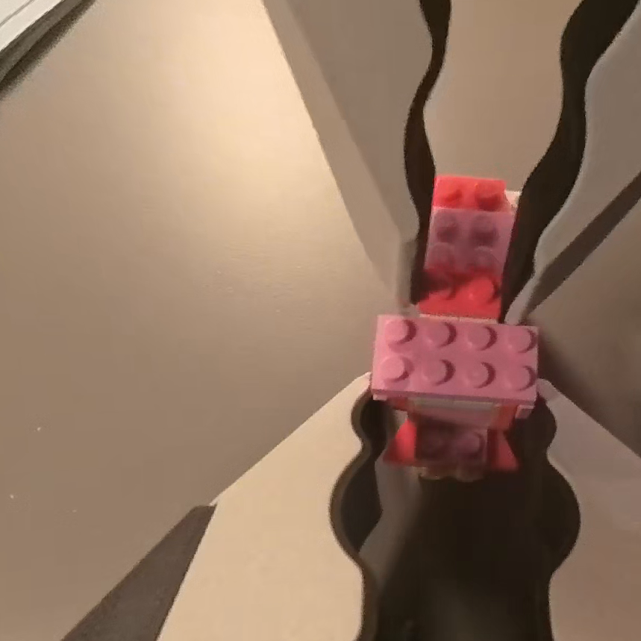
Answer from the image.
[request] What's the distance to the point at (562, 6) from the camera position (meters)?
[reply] approx. 0.204 m
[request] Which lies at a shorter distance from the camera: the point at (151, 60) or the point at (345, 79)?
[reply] the point at (345, 79)
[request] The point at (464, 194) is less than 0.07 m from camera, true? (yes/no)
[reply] no
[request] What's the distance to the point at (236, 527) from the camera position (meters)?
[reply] approx. 0.091 m
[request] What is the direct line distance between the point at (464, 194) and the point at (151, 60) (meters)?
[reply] approx. 0.126 m
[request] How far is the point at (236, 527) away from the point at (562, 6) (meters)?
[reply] approx. 0.195 m
